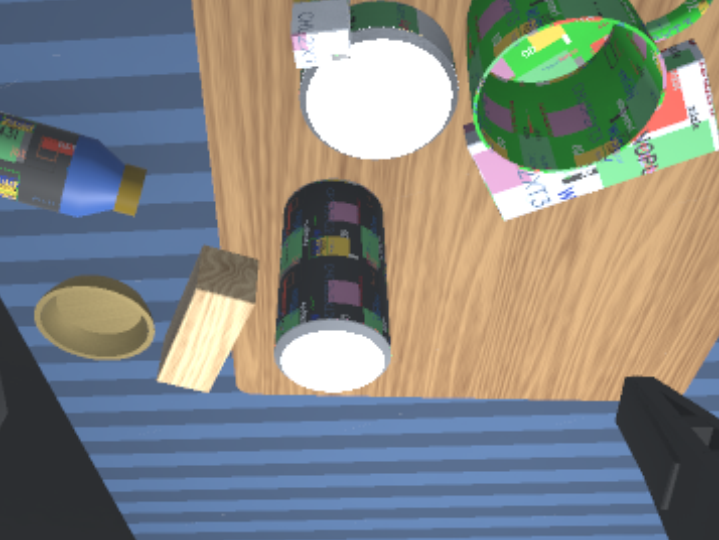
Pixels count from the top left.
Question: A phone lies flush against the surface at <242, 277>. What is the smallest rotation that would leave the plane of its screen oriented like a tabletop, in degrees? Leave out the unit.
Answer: 90

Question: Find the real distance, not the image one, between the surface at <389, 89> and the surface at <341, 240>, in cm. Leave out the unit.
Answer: 9.6

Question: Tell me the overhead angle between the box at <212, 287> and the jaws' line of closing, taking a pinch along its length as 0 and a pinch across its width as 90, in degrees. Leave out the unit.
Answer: 69

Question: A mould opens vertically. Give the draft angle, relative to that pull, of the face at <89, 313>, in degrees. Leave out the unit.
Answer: 90

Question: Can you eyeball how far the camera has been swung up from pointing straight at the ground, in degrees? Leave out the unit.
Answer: 48

